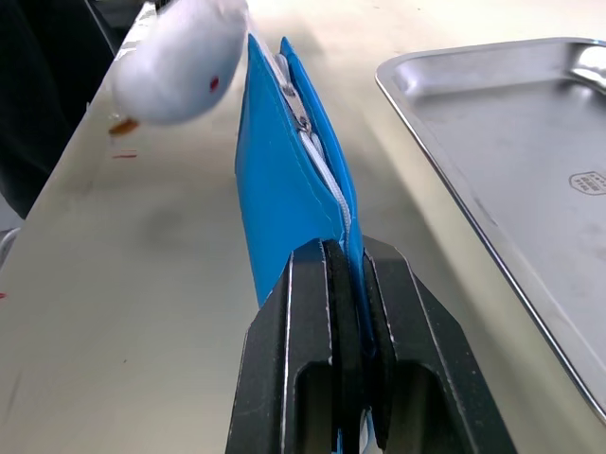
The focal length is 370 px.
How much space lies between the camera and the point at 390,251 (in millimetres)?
80

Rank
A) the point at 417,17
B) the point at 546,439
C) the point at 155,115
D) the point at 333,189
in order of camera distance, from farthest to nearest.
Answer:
the point at 417,17 > the point at 155,115 > the point at 546,439 > the point at 333,189

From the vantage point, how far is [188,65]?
0.531 feet

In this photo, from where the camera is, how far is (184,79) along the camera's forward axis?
16.4cm

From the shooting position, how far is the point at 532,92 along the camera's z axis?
0.292 m

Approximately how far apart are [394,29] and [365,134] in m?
0.217

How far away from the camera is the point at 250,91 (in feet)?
0.553

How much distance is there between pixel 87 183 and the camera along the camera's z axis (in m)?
0.225

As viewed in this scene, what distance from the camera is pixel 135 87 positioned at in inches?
6.37

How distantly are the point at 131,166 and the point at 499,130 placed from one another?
0.245 metres

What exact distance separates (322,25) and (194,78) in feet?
0.988

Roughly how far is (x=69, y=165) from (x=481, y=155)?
0.261 m

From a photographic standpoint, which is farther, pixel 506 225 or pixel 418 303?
pixel 506 225

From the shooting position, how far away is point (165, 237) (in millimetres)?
189

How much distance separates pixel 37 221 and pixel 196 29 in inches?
5.37

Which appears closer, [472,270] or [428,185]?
[472,270]

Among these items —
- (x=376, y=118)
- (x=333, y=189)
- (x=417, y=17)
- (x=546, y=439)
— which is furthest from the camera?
(x=417, y=17)

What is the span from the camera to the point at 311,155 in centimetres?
11.5

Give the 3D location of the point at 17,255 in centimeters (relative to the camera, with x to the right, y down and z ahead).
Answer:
(-14.3, 1.6, 18.5)

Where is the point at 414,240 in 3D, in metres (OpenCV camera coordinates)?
(0.055, 0.008, 0.184)

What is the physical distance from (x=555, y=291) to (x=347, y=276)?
0.135 metres

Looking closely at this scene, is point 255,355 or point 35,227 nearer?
point 255,355

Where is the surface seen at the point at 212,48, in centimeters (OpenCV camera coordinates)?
(-4.0, -7.7, 16.3)
